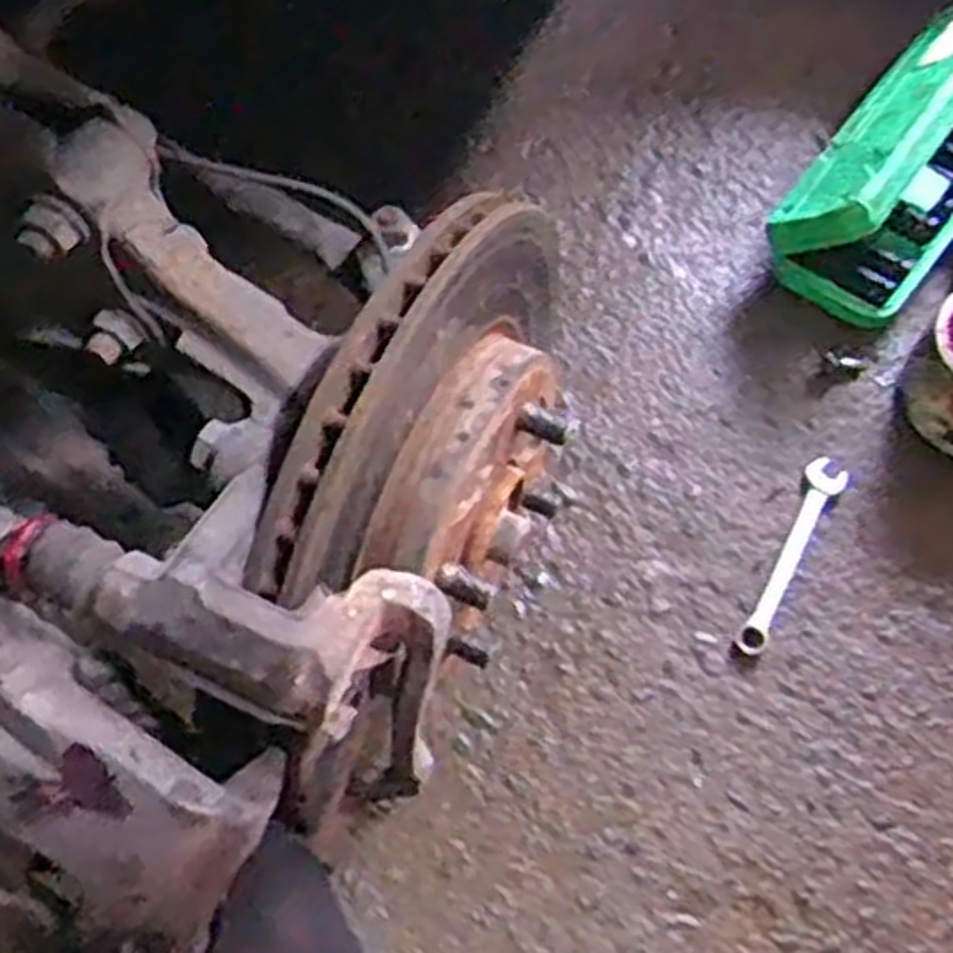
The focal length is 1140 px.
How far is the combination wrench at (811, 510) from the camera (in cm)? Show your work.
Edges: (835, 459), (735, 652)
Actual size across the view ≈ 14.2 cm
Apparent size = √((835 − 735)² + (652 − 459)²) = 217 px
Distance from the camera = focal length × actual size ÷ apparent size = 1140 × 14.2 ÷ 217 = 74.6 cm
